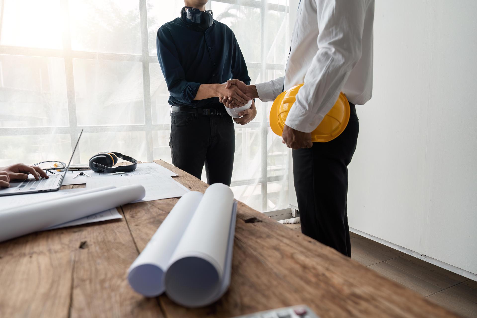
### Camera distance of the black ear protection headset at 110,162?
roughly 1.45 m

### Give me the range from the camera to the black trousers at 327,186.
roughly 1.25 m

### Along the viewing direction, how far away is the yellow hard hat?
roughly 1.25 m

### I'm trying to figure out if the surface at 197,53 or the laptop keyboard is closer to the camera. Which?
the laptop keyboard

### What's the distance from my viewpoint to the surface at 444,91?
roughly 1.85 m

